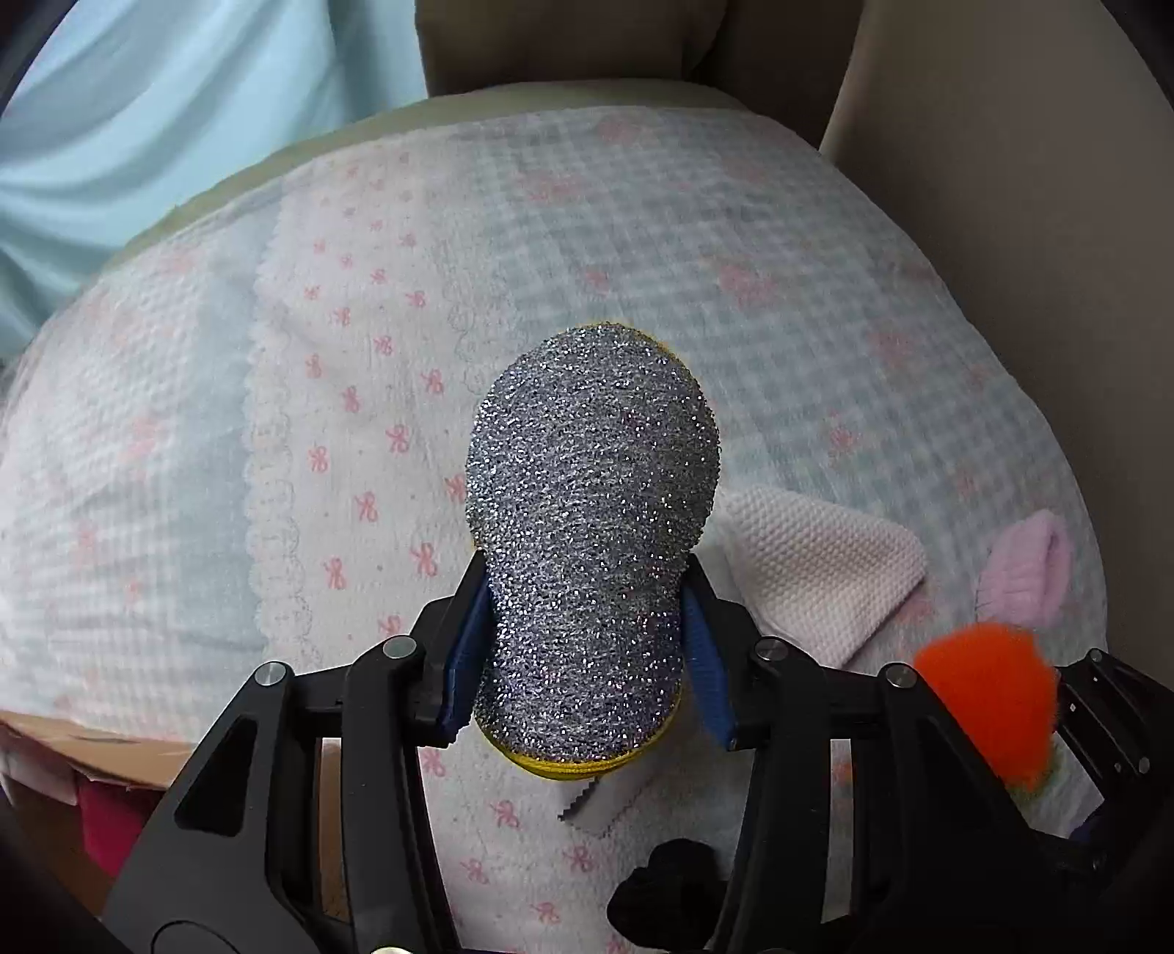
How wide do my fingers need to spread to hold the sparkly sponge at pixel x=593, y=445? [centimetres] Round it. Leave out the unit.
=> 5
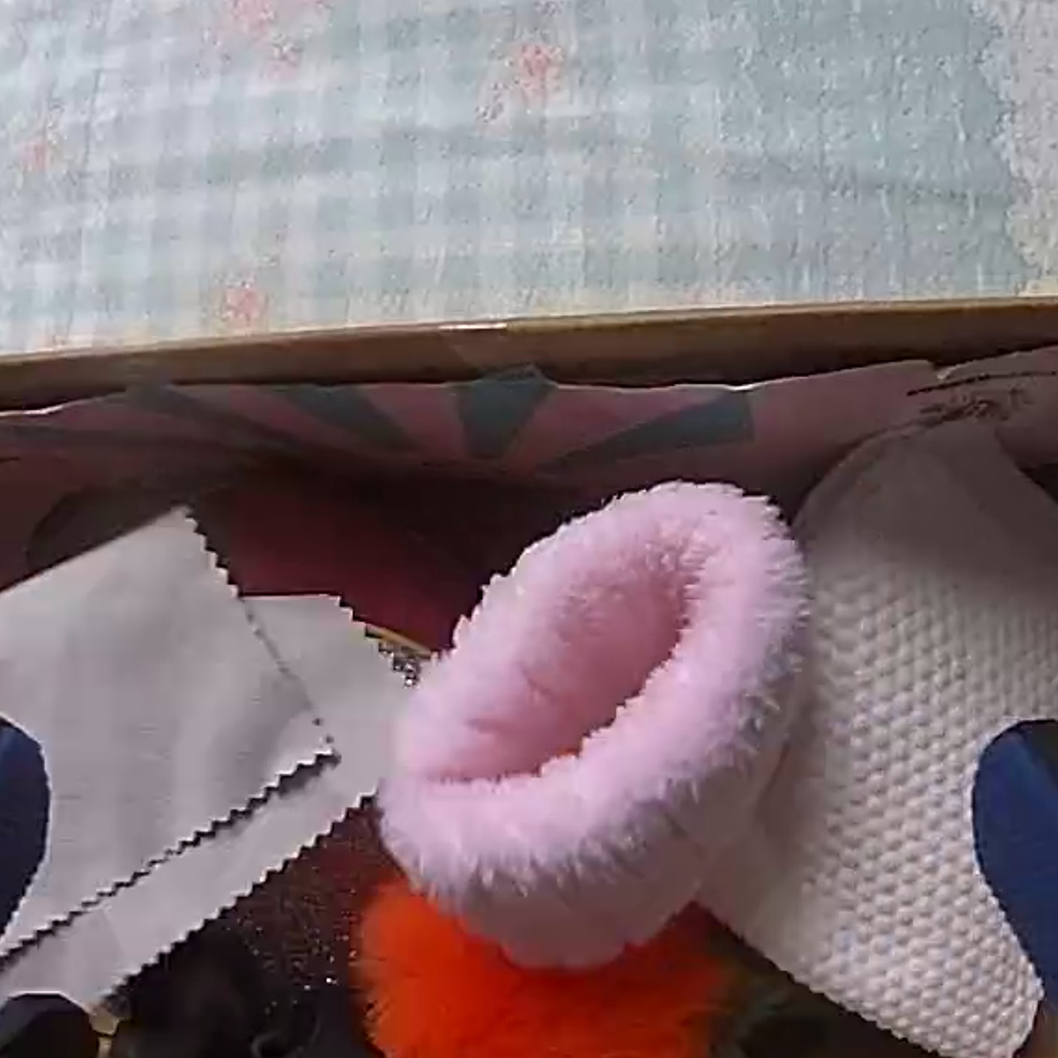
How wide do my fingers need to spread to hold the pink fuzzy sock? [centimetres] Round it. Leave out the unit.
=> 5
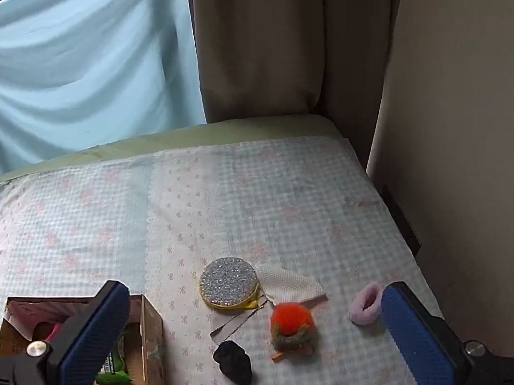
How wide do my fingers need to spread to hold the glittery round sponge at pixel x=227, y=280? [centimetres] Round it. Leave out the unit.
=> 11
